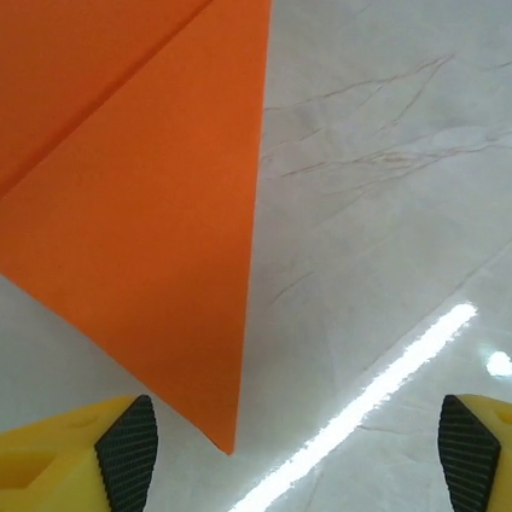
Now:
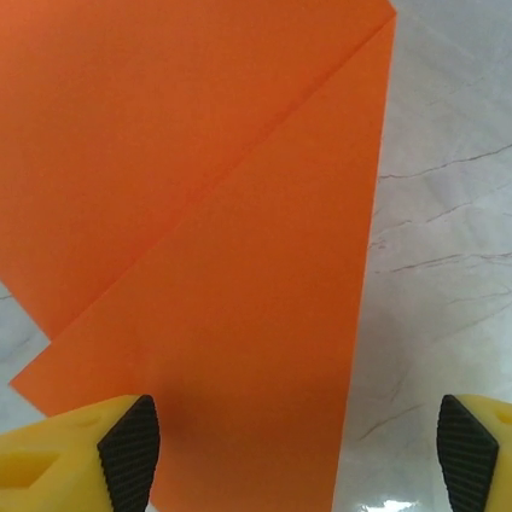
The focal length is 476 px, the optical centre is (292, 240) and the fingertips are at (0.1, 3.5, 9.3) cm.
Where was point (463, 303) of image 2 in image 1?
[331, 196]
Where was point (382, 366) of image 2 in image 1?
[280, 247]
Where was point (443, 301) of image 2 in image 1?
[318, 196]
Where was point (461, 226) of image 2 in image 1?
[324, 142]
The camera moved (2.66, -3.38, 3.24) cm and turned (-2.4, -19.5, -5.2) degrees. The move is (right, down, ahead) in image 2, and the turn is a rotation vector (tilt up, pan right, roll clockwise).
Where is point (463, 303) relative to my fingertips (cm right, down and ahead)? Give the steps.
Match in image 1: (331, 196)
Lens distortion: small
Without the rotation = (331, 196) rotated by (2.4, 19.5, 5.2) degrees = (512, 183)
Parallax in y = 183 − 303 = -120 px
Pixels from centre = 183 − 240 = -57 px
Depth = (focal length × move down − pixels from centre × move ahead) ÷ parallax = (476 × (-3.38) − (-57) × 3.24) ÷ (-120) = (-1608.88 − (-184.68)) ÷ (-120) = -1424.2 ÷ (-120) = 11.9 cm
Right of the camera = (x − centre x) × depth ÷ focal length = (463 − 292) × 11.9 ÷ 476 = 4.3 cm
Down from the camera = (y − centre y) × depth ÷ focal length = (303 − 240) × 11.9 ÷ 476 = 1.6 cm
From the fingertips = (right, down, depth) − fingertips = (4.3, 1.6, 11.9) − (0.1, 3.5, 9.3) = (4.2, -1.9, 2.6) cm
Would the fingertips close on that exact spot? no
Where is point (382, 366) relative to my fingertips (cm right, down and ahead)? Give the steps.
Match in image 1: (280, 247)
Lens distortion: small
Without the rotation = (280, 247) rotated by (2.4, 19.5, 5.2) degrees = (447, 233)
Parallax in y = 233 − 366 = -133 px
Pixels from centre = 233 − 240 = -7 px
Depth = (focal length × move down − pixels from centre × move ahead) ÷ parallax = (476 × (-3.38) − (-7) × 3.24) ÷ (-133) = (-1608.88 − (-22.68)) ÷ (-133) = -1586.2 ÷ (-133) = 11.9 cm
Right of the camera = (x − centre x) × depth ÷ focal length = (382 − 292) × 11.9 ÷ 476 = 2.2 cm
Down from the camera = (y − centre y) × depth ÷ focal length = (366 − 240) × 11.9 ÷ 476 = 3.2 cm
From the fingertips = (right, down, depth) − fingertips = (2.2, 3.2, 11.9) − (0.1, 3.5, 9.3) = (2.1, -0.3, 2.6) cm
Would the fingertips close on that exact spot? no
